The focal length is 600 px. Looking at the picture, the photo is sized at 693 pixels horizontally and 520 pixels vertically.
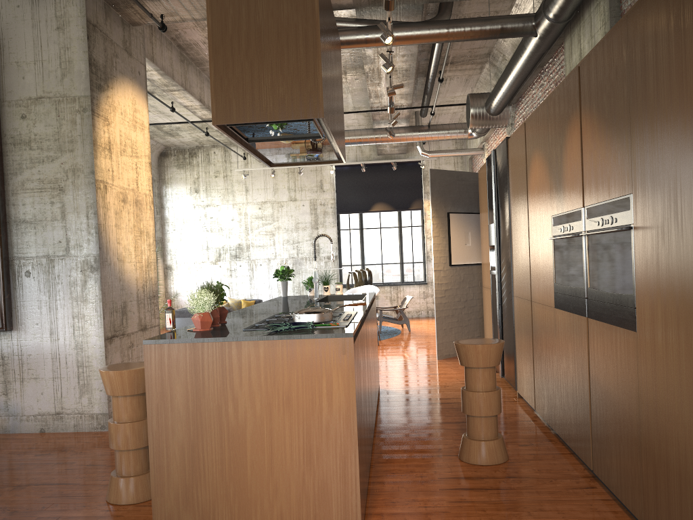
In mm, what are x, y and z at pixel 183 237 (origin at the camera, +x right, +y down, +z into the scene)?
(-4781, -1234, 17618)

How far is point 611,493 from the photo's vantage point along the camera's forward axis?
4.11m

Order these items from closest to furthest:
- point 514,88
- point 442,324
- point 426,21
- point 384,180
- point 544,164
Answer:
point 544,164, point 426,21, point 514,88, point 442,324, point 384,180

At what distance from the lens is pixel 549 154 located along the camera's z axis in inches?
203

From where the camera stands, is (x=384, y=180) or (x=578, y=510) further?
(x=384, y=180)

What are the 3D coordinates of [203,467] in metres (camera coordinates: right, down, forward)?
(-0.84, 1.11, 3.54)

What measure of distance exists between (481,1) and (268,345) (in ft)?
23.0

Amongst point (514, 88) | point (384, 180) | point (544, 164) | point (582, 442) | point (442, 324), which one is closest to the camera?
point (582, 442)

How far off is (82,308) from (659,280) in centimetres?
544

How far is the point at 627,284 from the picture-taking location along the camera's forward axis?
3570 mm

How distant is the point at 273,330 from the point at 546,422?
10.7 ft

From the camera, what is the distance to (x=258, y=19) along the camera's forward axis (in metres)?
3.49

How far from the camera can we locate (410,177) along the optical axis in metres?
17.0

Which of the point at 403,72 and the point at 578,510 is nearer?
the point at 578,510

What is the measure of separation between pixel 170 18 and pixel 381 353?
6.38 meters

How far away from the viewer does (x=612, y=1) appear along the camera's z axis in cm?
579

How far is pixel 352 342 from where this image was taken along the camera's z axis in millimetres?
3446

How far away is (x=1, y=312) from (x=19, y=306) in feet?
0.62

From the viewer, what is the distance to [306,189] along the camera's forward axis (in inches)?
681

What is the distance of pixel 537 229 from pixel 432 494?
2741 millimetres

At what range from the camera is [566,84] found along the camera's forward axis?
4.58 m

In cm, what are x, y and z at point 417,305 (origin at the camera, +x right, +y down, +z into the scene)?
(202, 75, 1715)

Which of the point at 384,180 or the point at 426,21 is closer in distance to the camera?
the point at 426,21
